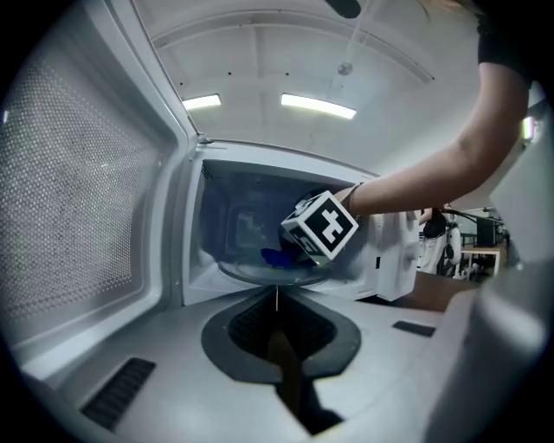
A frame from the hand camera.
**distance camera pixel (197, 222)
No need to be exact. Tell me briefly.**
Pixel (197, 222) has a depth from the camera of 18 cm.

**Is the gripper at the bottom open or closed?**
It looks closed, tips together

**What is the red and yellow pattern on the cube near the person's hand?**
The pattern on the cube is actually black and white.

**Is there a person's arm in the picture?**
Yes, on the right

**Say the depth of the spot near (278, 256). No need to be exact. Use a full sentence.**
From the viewpoint of this photo, the spot near (278, 256) is 29 cm away.

